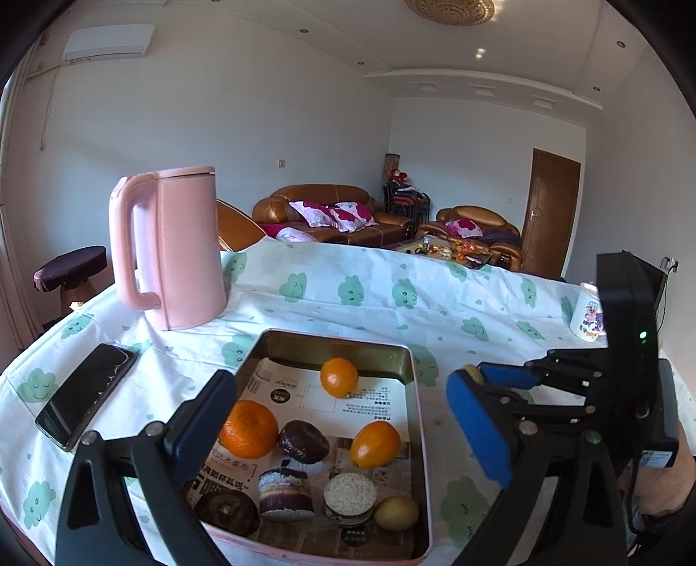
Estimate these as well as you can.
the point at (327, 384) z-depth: 9.2 inches
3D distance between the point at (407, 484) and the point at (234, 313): 12.3 inches
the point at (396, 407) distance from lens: 9.2 inches
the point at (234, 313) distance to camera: 14.3 inches
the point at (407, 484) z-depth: 6.3 inches
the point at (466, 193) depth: 149.2 inches
